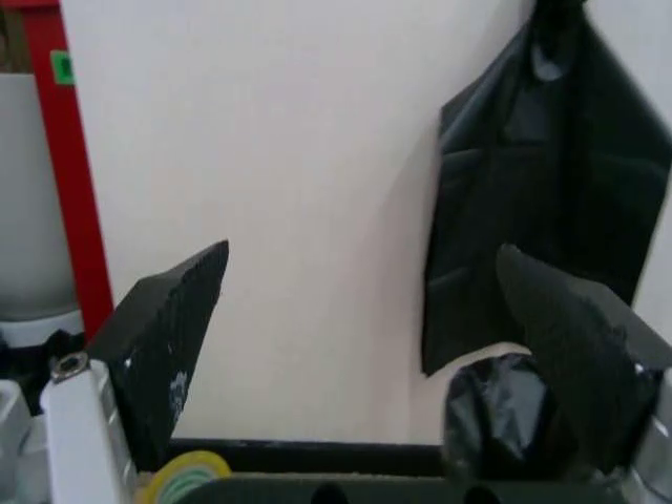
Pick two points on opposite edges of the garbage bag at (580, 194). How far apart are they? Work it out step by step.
Real span ~ 27.2 cm
Edge pixels: (439, 180), (661, 203)
Span in the image = sqrt((661 - 439)**2 + (203 - 180)**2) = 223 px
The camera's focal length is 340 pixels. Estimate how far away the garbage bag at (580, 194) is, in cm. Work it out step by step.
Depth = focal length * real span / span in the image = 340 * 27.2 / 223 = 41.5 cm
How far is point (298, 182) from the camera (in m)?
0.471
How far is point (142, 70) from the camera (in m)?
0.433
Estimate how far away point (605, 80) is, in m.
0.394
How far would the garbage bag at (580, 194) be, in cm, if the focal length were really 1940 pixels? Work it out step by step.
Depth = focal length * real span / span in the image = 1940 * 27.2 / 223 = 236.6 cm
